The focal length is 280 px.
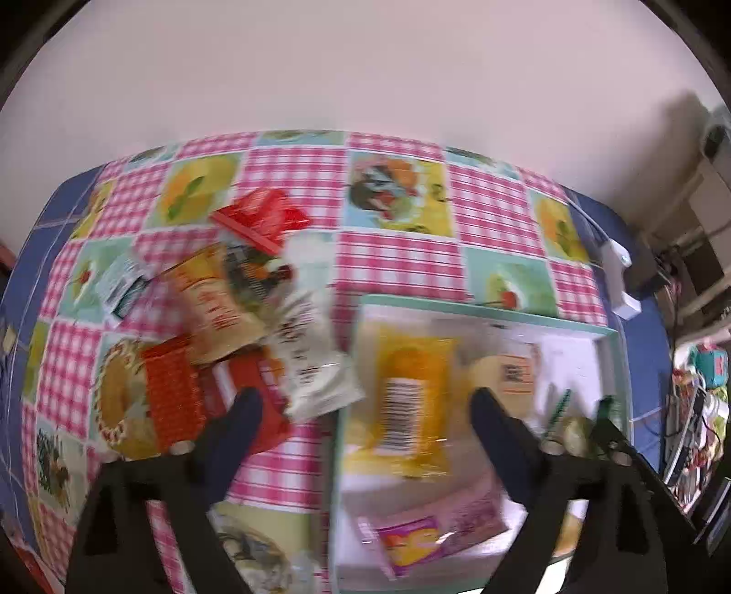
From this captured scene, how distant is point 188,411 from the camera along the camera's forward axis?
0.576ft

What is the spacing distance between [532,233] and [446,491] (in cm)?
30.4

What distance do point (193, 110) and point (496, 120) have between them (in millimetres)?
416

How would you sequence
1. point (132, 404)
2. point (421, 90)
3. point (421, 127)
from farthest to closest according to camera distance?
point (421, 127) → point (421, 90) → point (132, 404)

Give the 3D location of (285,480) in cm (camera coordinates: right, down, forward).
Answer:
(-5.8, 12.3, 17.5)

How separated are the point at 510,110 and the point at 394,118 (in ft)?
0.523

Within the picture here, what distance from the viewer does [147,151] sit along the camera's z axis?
0.294 metres

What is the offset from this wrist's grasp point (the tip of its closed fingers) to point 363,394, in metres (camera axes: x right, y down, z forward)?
(0.000, 0.019, 0.051)

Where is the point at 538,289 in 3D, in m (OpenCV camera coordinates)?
(0.190, -0.026, 0.264)

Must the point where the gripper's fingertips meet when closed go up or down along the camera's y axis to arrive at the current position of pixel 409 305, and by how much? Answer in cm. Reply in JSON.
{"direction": "up", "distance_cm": 4.1}

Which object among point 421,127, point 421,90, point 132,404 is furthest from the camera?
point 421,127

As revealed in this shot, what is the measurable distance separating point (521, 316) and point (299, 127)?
0.347 m

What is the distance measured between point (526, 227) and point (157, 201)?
0.467m

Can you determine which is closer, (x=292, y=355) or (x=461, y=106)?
(x=292, y=355)

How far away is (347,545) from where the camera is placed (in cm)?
15.5

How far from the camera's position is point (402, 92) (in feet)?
0.861

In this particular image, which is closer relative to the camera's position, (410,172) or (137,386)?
(137,386)

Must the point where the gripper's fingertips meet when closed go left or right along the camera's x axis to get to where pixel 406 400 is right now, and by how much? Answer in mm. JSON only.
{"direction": "right", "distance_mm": 25}

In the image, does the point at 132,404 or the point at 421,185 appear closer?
the point at 132,404

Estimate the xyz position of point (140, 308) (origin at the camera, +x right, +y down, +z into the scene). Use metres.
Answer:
(-0.220, -0.005, 0.213)

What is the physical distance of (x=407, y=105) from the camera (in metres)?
0.280

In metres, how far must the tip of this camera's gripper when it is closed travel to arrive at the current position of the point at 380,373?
0.055

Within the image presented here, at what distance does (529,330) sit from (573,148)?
325 millimetres

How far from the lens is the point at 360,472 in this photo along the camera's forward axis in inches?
6.49

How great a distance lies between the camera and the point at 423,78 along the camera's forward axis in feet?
0.793

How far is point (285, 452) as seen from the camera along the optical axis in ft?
0.603

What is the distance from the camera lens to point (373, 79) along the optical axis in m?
0.248
